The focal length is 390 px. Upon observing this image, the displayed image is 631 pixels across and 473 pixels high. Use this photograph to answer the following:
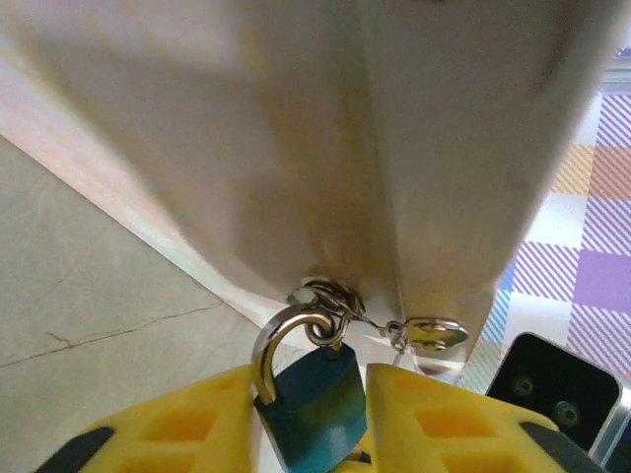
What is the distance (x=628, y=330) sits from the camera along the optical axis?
0.575 metres

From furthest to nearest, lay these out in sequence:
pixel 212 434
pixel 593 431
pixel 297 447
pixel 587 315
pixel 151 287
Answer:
pixel 587 315 → pixel 593 431 → pixel 151 287 → pixel 297 447 → pixel 212 434

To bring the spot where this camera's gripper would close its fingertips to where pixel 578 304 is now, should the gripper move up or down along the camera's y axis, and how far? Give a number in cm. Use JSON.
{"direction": "down", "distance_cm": 6.9}

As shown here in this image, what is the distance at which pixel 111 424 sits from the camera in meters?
0.064

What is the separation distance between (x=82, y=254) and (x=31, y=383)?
2.9 cm

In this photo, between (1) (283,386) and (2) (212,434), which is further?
(1) (283,386)

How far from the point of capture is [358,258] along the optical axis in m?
0.081

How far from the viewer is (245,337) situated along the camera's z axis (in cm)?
16.4

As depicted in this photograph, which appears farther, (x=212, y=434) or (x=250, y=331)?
(x=250, y=331)

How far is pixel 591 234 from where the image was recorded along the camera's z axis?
61.5cm

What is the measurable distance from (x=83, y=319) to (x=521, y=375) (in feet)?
0.527

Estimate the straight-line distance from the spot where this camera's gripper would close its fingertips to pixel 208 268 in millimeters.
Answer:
46

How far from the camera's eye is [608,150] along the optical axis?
24.72 inches

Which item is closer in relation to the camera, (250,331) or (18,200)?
(18,200)

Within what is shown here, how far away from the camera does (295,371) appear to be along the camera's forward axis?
3.54 inches

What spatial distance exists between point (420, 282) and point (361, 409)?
3.6 centimetres

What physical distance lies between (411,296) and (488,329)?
0.631 meters

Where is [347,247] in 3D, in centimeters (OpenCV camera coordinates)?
(0.8, 0.2, 7.8)

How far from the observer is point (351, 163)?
0.058 m

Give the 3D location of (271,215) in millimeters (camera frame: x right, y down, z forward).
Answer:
(-8, -4, 77)

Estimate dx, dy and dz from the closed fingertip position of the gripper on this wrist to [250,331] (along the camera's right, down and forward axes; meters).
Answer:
(-0.026, 0.006, 0.075)

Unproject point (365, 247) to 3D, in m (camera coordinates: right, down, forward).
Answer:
(0.011, 0.002, 0.076)

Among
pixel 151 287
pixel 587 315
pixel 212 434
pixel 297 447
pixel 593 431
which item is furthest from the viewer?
pixel 587 315

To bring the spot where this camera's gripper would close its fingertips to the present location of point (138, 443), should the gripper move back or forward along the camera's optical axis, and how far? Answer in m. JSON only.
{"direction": "back", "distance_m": 0.035}

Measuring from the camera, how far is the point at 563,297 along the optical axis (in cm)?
61.1

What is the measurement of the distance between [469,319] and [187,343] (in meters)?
0.088

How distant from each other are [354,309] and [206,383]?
1.46 inches
